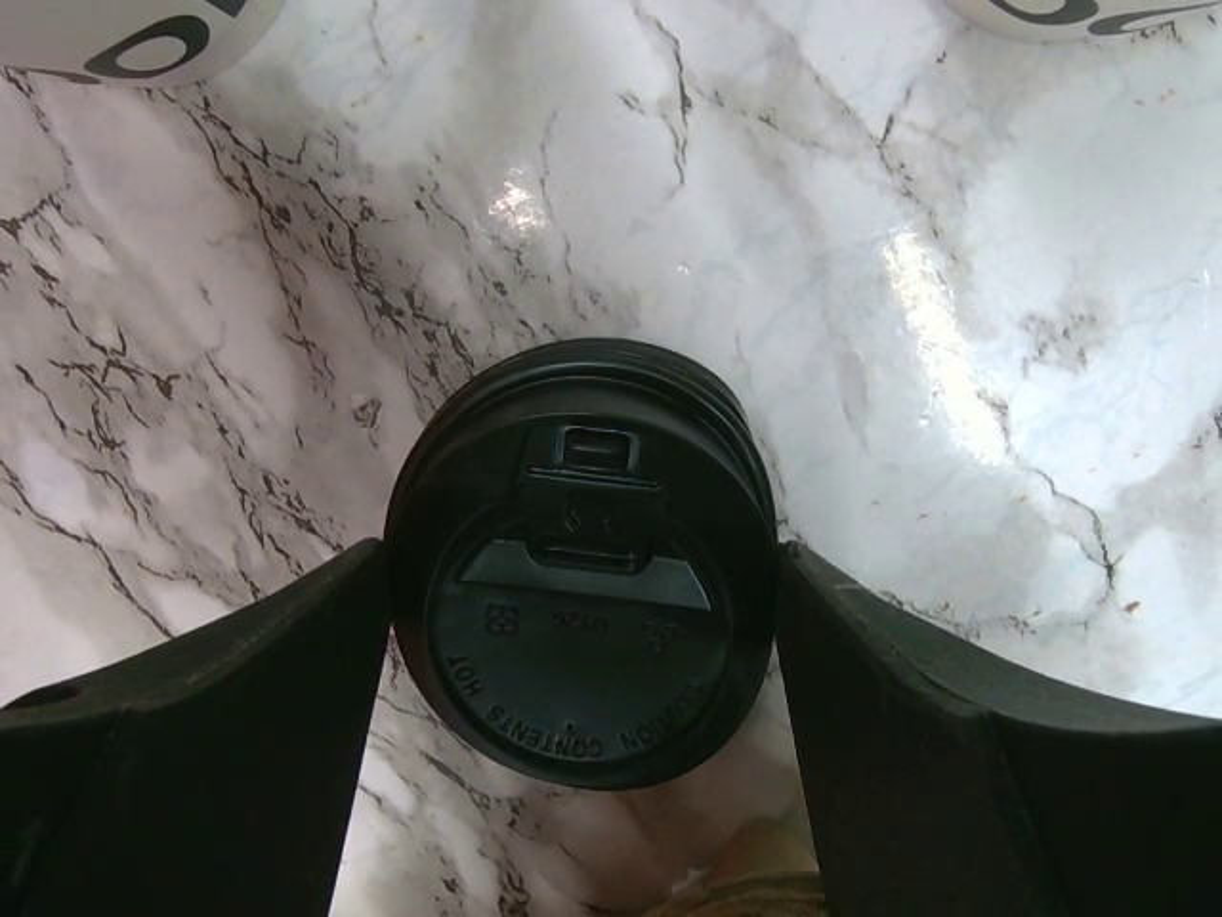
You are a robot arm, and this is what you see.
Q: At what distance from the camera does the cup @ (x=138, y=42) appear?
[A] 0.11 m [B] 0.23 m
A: [A]
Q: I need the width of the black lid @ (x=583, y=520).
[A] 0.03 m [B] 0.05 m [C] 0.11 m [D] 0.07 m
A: [D]
